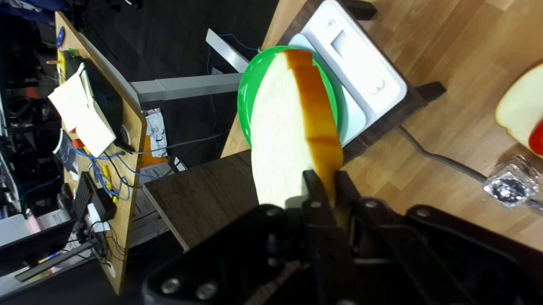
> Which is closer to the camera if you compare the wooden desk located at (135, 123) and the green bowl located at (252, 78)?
the green bowl
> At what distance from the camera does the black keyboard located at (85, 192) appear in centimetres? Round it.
about 166cm
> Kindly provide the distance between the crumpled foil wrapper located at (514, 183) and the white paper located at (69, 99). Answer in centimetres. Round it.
about 123cm
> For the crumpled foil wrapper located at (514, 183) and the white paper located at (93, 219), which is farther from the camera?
the white paper
